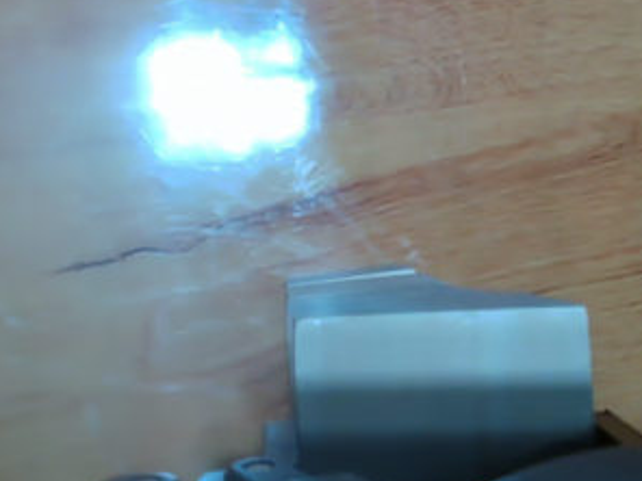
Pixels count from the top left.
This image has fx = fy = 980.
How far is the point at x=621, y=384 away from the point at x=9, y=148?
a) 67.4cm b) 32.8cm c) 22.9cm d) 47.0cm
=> b
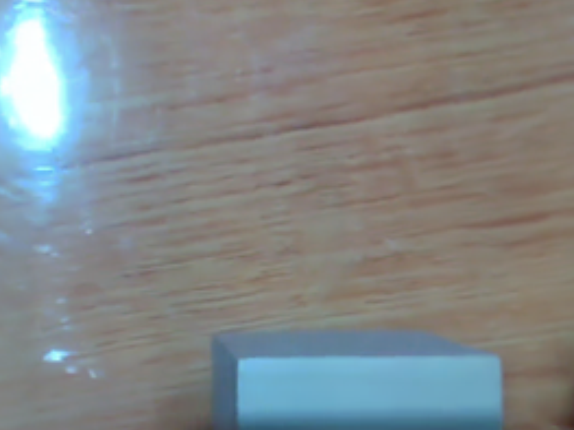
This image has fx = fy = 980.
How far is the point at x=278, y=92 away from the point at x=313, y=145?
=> 1.8cm
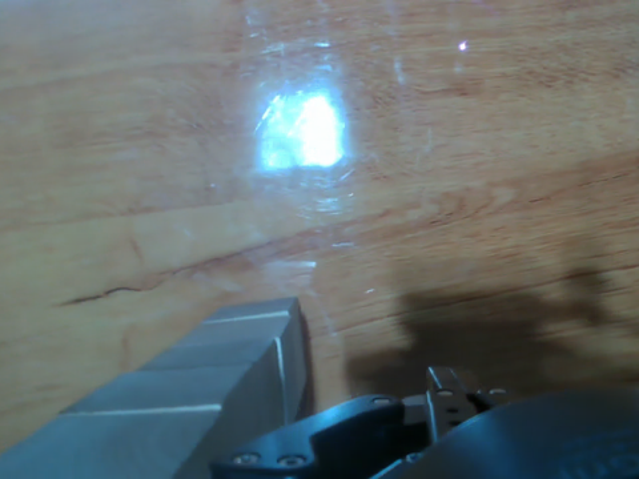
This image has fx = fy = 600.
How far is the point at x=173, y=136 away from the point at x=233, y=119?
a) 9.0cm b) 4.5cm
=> b
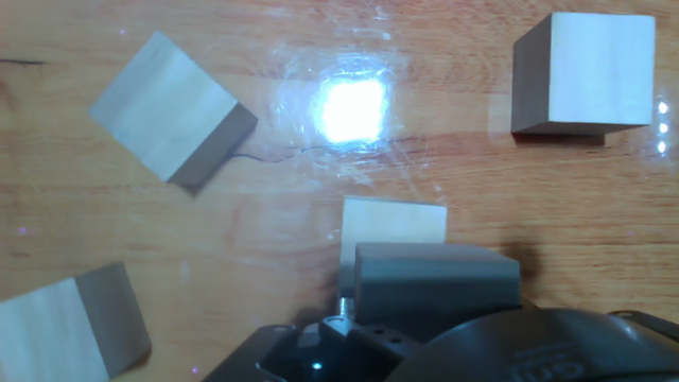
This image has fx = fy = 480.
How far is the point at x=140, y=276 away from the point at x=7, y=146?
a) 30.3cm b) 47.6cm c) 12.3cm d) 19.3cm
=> c
